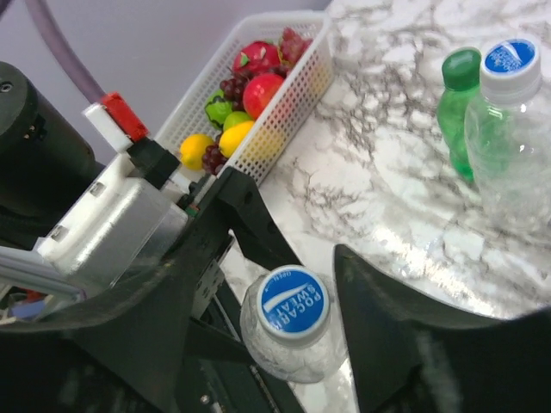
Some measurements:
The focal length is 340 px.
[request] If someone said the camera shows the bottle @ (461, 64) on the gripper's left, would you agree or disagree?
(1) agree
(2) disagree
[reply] 2
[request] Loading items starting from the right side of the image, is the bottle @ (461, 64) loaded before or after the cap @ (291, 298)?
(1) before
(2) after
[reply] 1
